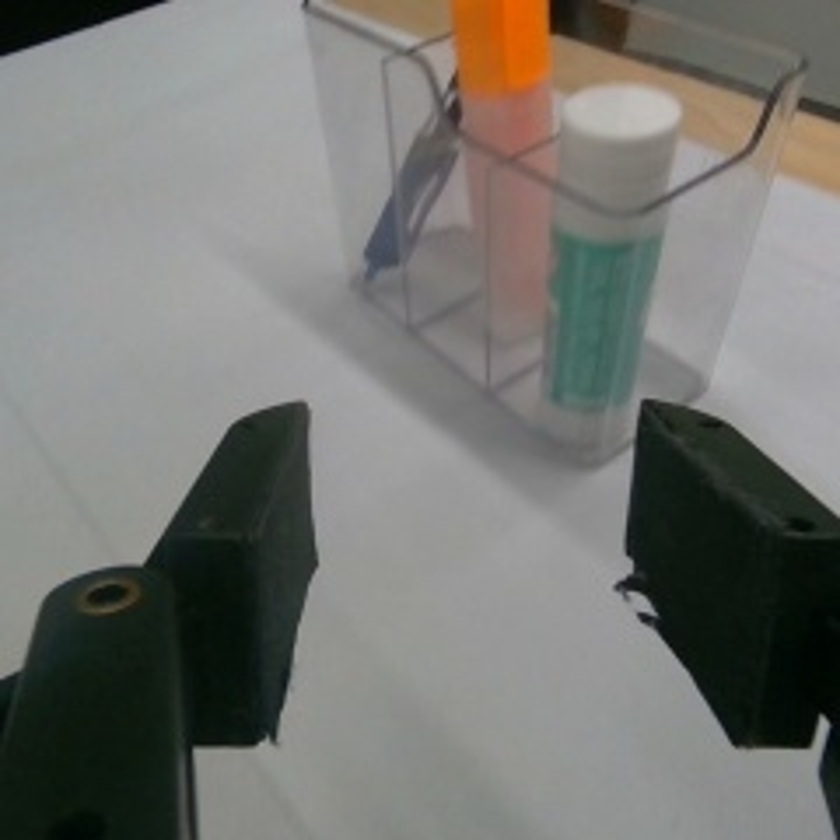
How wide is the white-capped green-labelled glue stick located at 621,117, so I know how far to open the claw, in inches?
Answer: 0.9
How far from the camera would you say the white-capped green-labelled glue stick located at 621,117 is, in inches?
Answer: 6.5
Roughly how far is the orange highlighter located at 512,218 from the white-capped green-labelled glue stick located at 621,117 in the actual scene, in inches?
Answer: 1.3
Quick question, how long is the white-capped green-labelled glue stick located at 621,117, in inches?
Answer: 3.7
